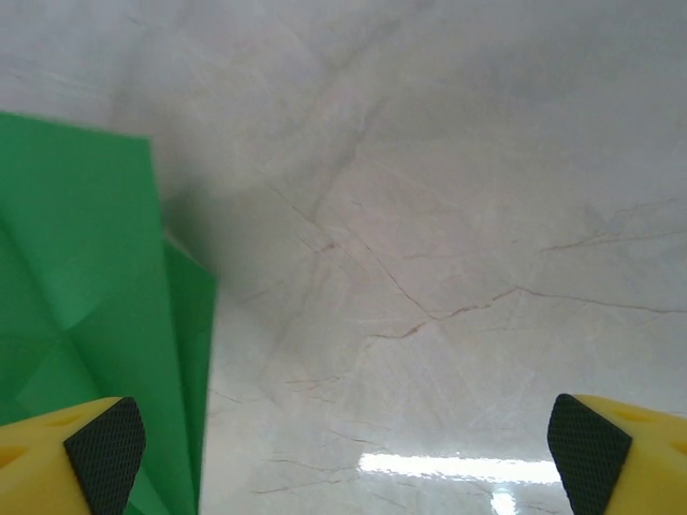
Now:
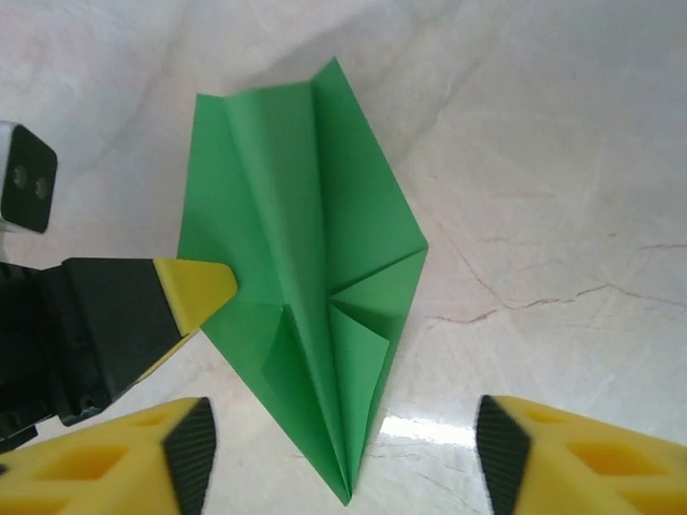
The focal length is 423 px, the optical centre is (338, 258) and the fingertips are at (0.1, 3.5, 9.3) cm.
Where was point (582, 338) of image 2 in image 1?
[502, 340]
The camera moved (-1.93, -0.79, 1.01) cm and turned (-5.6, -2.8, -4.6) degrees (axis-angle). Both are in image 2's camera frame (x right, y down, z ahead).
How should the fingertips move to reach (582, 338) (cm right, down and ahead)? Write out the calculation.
In image 1: (502, 340)
Lens distortion: small
Without the rotation = (502, 340) rotated by (5.6, 2.8, 4.6) degrees = (518, 313)
Shift in x = 518 - 582 = -64 px
Pixels from centre = 518 - 338 = 180 px
Depth = (focal length * move right - pixels from centre * move ahead) / shift = (423 * (-1.93) - 180 * 1.01) / (-64) = (-816.39 - 181.8) / (-64) = -998.19 / (-64) = 15.6 cm
Right of the camera = (x - centre x) * depth / focal length = (582 - 338) * 15.6 / 423 = 9.0 cm
Down from the camera = (y - centre y) * depth / focal length = (338 - 258) * 15.6 / 423 = 3.0 cm
From the fingertips = (right, down, depth) - fingertips = (9.0, 3.0, 15.6) - (0.1, 3.5, 9.3) = (8.9, -0.5, 6.3) cm
Between the fingers? no
